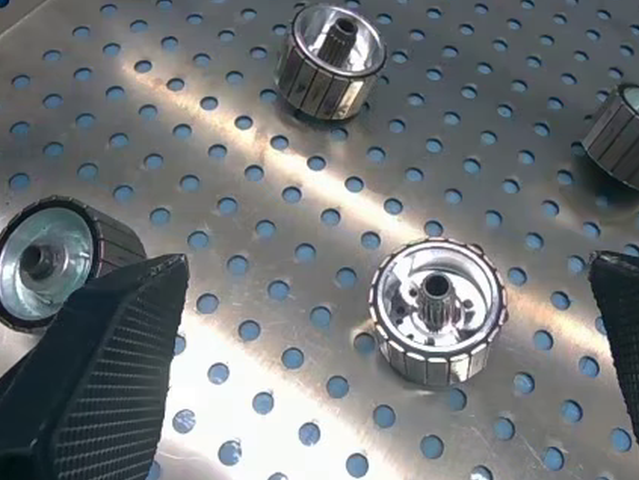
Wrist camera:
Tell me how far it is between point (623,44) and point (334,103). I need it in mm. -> roughly 148 mm
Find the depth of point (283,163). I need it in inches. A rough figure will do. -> That's 9 in.
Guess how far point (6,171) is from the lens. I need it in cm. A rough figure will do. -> About 20 cm.
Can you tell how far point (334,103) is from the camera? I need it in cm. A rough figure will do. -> The camera is 22 cm from point (334,103).
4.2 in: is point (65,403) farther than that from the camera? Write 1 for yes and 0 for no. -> 0
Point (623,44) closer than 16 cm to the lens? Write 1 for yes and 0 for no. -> 0
